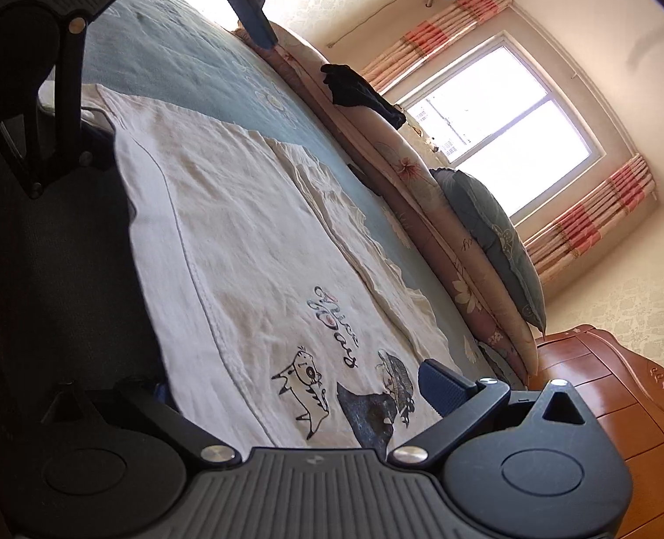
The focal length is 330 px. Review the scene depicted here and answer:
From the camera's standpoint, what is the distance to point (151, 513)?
0.04 metres

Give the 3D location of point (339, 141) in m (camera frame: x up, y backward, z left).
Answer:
(0.459, -1.110, -0.031)

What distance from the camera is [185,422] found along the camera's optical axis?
64mm

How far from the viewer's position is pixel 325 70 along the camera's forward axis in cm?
102.1

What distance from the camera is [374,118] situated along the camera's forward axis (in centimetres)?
107.2

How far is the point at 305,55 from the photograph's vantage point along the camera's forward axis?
1.08 metres

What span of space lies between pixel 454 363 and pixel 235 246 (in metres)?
0.48

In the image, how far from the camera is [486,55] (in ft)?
7.40

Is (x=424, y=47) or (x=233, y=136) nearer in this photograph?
(x=233, y=136)

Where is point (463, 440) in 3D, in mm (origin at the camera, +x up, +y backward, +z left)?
(-39, -63, -31)

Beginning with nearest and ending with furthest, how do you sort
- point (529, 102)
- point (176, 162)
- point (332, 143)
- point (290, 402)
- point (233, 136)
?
1. point (290, 402)
2. point (176, 162)
3. point (233, 136)
4. point (332, 143)
5. point (529, 102)

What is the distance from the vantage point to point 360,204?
67.7 cm

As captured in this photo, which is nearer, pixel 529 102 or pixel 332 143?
pixel 332 143

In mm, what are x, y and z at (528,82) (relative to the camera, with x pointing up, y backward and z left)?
(1687, -2179, -1777)

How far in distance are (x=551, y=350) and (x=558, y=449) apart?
5.885ft

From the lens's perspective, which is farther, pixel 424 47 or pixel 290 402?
pixel 424 47

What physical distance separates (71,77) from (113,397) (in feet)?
0.39

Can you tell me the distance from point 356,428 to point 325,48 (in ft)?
9.45

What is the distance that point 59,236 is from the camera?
11.3 cm

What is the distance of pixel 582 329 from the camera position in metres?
1.43

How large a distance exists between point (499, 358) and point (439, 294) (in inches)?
16.63

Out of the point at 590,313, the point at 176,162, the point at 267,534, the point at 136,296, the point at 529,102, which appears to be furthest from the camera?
the point at 529,102

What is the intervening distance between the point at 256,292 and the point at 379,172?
3.168ft
